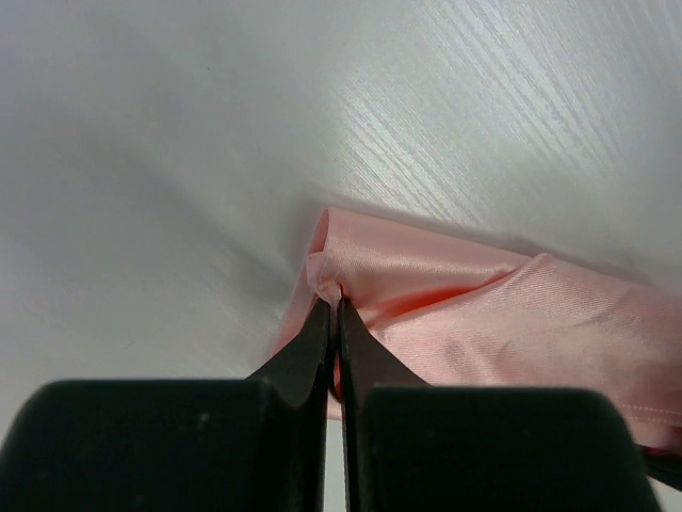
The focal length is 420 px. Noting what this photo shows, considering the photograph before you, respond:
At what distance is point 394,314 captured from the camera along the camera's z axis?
0.156 m

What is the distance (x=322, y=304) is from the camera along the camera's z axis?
0.449 ft

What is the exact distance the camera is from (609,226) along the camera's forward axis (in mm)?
157

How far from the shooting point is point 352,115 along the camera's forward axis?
131 mm

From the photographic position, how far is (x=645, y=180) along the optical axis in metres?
0.151

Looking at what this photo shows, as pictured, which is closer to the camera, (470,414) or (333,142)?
(470,414)

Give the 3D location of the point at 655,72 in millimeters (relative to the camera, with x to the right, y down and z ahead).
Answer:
(103, -61, 136)

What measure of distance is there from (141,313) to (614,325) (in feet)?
0.595

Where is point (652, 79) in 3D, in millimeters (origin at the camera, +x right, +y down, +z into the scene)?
(103, -59, 137)

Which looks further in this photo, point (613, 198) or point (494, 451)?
point (613, 198)

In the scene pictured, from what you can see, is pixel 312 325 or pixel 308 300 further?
pixel 308 300

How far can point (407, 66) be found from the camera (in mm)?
128

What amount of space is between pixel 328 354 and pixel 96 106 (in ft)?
0.330

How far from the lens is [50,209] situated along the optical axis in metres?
0.133

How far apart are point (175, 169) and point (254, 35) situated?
0.047 meters

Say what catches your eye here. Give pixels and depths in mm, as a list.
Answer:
- napkin [501,320]: 159 mm

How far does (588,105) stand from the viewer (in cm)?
13.8

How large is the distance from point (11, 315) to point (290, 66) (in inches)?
5.08
